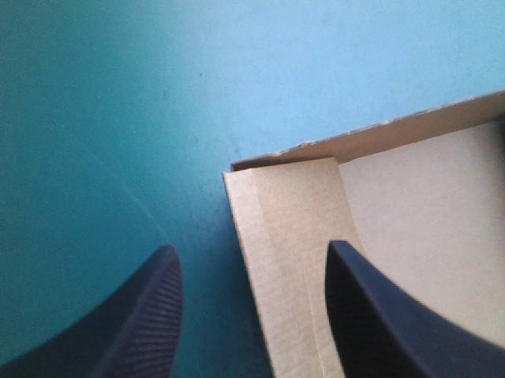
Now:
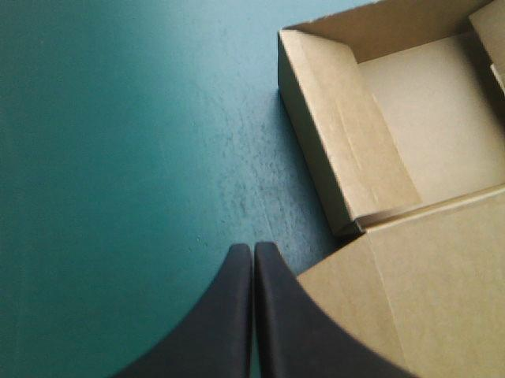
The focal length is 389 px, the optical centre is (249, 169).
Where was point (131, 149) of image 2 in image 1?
[28, 283]
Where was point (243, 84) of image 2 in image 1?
[200, 179]
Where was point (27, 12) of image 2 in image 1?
out of view
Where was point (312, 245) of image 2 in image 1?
out of view
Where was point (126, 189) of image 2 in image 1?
[20, 348]
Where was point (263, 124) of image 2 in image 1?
[225, 245]
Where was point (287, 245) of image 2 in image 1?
out of view
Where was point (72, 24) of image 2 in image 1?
out of view
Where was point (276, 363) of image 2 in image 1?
on the gripper
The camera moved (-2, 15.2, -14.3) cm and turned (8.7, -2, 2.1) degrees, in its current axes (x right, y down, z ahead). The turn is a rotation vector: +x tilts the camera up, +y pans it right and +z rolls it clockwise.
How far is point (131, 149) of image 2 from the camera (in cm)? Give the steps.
Same point in image 1: (28, 283)
Lens distortion: small
Corrected for the turn = (28, 283) rotated by (-8.7, 2, -2.1) degrees = (39, 356)
Parallax in y = 356 - 149 = 207 px
Pixels from centre = 356 - 169 = 187 px
Depth = (focal length * move down - pixels from centre * move ahead) / parallax = (389 * 15.2 - 187 * (-14.3)) / 207 = (5912.8 - (-2674.1)) / 207 = 8586.9 / 207 = 41.5 cm
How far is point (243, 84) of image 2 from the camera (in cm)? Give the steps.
Same point in image 1: (200, 179)
Lens distortion: small
Corrected for the turn = (200, 179) rotated by (-8.7, 2, -2.1) degrees = (215, 240)
Parallax in y = 240 - 84 = 156 px
Pixels from centre = 240 - 169 = 71 px
Depth = (focal length * move down - pixels from centre * move ahead) / parallax = (389 * 15.2 - 71 * (-14.3)) / 156 = (5912.8 - (-1015.3)) / 156 = 6928.1 / 156 = 44.4 cm
